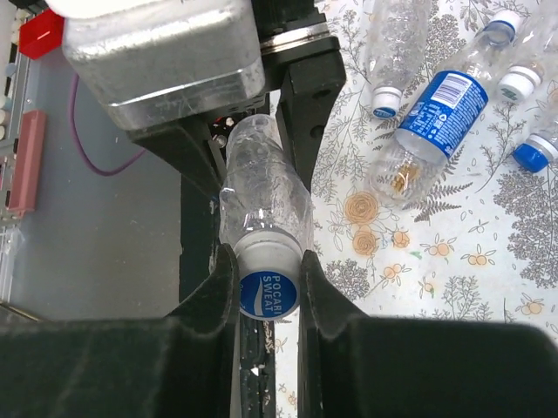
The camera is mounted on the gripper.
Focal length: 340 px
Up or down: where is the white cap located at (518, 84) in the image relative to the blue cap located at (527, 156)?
up

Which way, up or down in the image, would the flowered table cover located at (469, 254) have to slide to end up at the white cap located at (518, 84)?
up

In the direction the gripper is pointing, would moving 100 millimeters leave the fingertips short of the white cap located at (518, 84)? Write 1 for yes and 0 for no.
1

